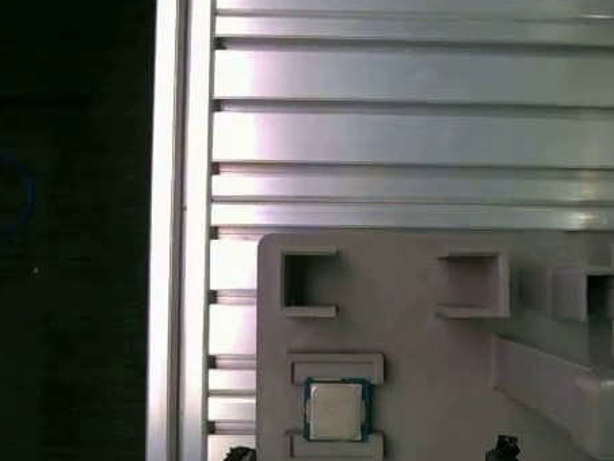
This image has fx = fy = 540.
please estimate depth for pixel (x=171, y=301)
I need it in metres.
Approx. 0.336 m
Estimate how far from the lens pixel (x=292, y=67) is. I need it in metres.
Approx. 0.347 m
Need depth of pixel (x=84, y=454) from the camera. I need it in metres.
Approx. 1.181 m
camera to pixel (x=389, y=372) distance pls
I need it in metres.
Approx. 0.321 m
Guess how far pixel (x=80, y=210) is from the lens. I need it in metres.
Approx. 1.229 m
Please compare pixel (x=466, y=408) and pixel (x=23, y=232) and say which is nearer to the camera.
Pixel (x=466, y=408)
